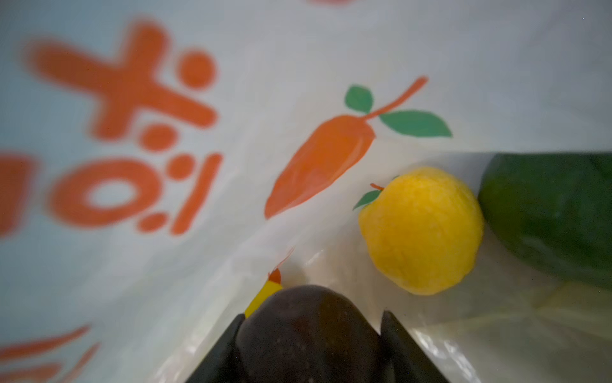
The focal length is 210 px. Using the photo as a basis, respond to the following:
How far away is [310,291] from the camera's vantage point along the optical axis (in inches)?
3.13

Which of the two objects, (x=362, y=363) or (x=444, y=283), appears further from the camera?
(x=444, y=283)

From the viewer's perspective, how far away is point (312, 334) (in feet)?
0.220

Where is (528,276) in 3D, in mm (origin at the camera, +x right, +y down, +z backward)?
(108, 36, -107)

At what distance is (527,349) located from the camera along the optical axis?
0.338ft

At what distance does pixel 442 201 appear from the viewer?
0.098m

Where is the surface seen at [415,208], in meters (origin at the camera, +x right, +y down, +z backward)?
(0.049, 0.004, -0.100)

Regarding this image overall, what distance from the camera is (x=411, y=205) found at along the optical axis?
0.333ft

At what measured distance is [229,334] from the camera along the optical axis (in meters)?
0.072

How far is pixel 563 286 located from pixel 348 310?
0.355 ft

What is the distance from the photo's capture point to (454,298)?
120 mm

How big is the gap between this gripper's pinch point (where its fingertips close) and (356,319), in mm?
28

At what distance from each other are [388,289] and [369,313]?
20mm

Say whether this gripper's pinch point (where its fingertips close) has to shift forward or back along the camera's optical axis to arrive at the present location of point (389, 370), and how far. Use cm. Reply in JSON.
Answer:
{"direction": "back", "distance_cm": 2.8}

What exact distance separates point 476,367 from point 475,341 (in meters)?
0.012

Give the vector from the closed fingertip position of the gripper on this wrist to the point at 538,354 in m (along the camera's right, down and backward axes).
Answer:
(0.108, 0.018, -0.007)

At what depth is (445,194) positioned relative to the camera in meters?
0.099

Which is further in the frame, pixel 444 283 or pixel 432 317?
pixel 432 317

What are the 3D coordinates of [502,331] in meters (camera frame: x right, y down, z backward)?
(0.097, 0.062, -0.108)

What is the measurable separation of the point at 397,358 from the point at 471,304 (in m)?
0.080

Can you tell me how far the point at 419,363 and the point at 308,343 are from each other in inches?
1.25

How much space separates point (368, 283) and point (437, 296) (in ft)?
0.130

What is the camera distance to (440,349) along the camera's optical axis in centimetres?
12.0
